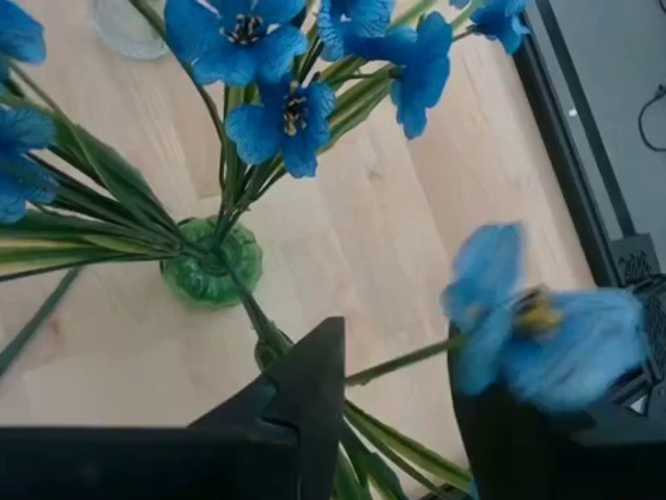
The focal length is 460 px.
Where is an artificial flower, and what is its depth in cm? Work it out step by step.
Location: (234, 40)
Edge pixels: (169, 42), (306, 42)
Apparent size = 306 − 169 = 137 px
Actual size ≈ 3.5 cm
Depth = focal length × actual size / apparent size = 460 × 3.5 / 137 = 11.8 cm
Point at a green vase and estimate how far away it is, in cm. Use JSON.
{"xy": [196, 276], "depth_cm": 28.1}
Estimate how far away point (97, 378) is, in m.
0.300
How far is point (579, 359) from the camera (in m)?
0.072
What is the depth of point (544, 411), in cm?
6.4
